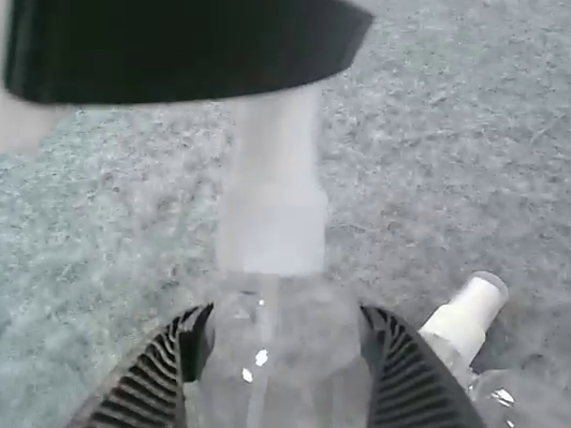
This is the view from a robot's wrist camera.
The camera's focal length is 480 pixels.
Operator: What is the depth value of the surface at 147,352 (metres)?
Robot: 0.101 m
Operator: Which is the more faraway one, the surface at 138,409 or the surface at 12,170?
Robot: The surface at 12,170
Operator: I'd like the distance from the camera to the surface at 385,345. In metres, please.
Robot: 0.105 m
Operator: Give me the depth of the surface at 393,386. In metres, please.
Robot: 0.093 m
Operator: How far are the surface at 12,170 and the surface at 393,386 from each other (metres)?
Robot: 0.275 m
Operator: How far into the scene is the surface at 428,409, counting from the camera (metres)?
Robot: 0.086 m
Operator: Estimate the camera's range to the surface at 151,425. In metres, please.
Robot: 0.085 m
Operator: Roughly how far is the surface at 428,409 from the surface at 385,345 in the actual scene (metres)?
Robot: 0.020 m
